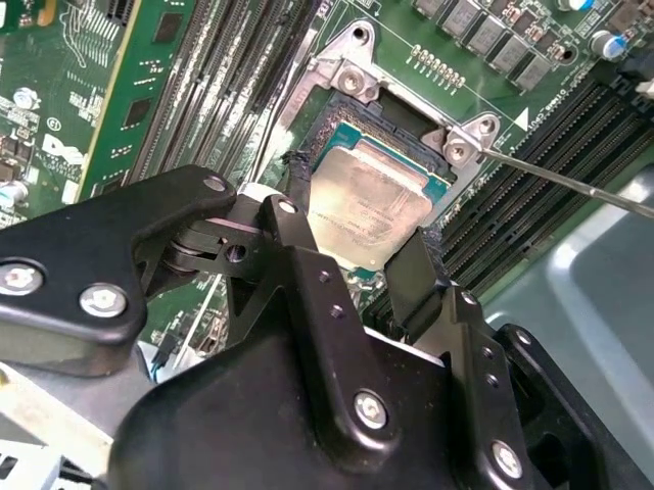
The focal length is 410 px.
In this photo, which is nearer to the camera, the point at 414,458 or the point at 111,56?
the point at 414,458

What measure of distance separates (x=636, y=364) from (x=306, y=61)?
0.146m

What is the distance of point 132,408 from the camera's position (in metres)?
0.055

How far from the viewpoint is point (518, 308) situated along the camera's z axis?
0.179 m

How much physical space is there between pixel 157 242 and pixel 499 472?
76 millimetres

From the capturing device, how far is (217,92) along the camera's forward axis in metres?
0.142

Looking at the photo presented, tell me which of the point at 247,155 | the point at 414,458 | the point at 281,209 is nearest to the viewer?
the point at 414,458

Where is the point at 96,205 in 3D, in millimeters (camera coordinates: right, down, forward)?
(-44, -7, 78)

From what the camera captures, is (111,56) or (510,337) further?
(111,56)

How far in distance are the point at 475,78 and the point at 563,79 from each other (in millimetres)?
30

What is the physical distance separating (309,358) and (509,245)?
13.4 cm

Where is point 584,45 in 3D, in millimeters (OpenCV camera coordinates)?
(84, -65, 131)

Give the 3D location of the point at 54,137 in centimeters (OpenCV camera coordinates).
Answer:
(-10.6, -4.1, 15.7)

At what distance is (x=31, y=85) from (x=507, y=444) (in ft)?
0.603

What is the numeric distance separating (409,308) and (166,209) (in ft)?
0.272

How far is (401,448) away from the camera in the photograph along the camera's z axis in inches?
2.61

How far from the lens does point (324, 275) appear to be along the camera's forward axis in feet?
0.286

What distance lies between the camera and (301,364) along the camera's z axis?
0.071 m

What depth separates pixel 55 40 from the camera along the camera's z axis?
0.137 m

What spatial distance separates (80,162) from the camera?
0.535 feet

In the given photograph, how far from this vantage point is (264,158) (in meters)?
0.156

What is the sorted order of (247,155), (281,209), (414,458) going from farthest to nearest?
1. (247,155)
2. (281,209)
3. (414,458)
